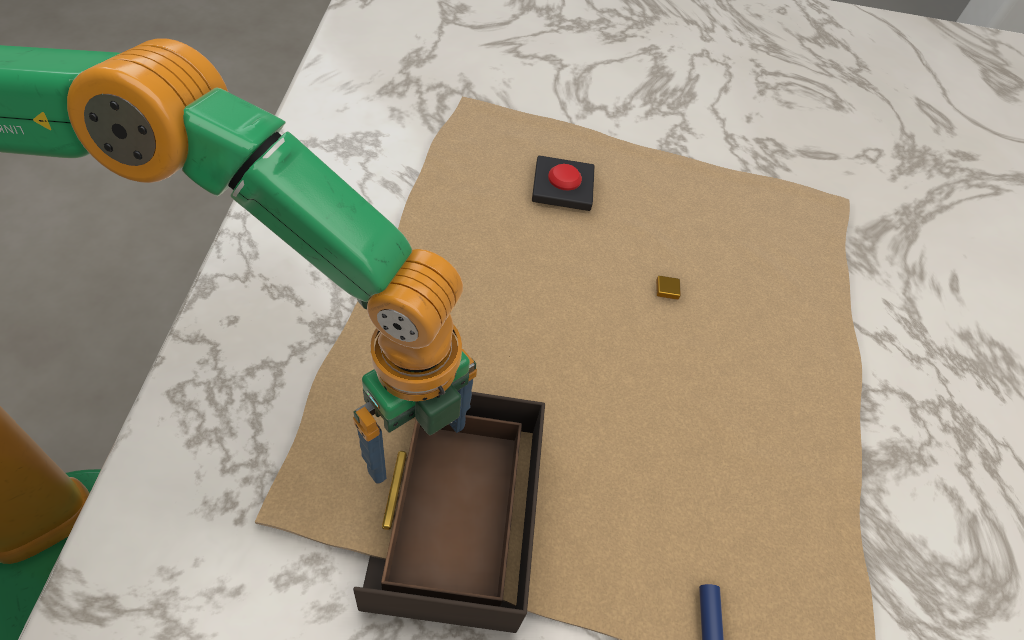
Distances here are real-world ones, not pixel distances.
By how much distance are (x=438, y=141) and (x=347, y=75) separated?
21.1cm

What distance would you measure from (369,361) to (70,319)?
47.53 inches

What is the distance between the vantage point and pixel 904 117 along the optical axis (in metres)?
1.228

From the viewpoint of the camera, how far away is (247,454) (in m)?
0.728

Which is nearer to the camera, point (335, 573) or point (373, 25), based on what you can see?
point (335, 573)

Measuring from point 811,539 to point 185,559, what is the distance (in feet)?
2.069

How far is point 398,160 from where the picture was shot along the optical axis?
101.3 centimetres

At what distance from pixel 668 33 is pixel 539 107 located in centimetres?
35.6

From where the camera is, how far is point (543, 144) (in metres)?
1.065

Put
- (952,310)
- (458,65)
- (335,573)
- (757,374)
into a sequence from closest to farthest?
(335,573)
(757,374)
(952,310)
(458,65)

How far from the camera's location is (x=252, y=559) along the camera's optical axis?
0.667 m

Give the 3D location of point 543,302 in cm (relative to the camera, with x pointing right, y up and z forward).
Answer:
(4.0, 2.2, 88.7)

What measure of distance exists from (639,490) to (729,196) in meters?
0.507

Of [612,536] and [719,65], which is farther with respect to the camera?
[719,65]

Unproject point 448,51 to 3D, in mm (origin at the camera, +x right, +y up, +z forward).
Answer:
(-107, 454, 1184)

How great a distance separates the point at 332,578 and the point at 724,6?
126.6 cm

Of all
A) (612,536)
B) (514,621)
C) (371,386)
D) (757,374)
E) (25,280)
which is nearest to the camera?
(371,386)

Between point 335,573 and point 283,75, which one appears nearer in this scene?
point 335,573

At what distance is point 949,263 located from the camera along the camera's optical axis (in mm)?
1022

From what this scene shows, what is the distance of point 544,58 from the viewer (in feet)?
3.952

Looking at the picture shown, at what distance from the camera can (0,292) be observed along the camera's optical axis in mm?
1661

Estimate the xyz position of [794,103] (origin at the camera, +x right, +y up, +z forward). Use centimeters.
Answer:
(49.0, 37.5, 121.4)

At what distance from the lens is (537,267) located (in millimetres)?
920
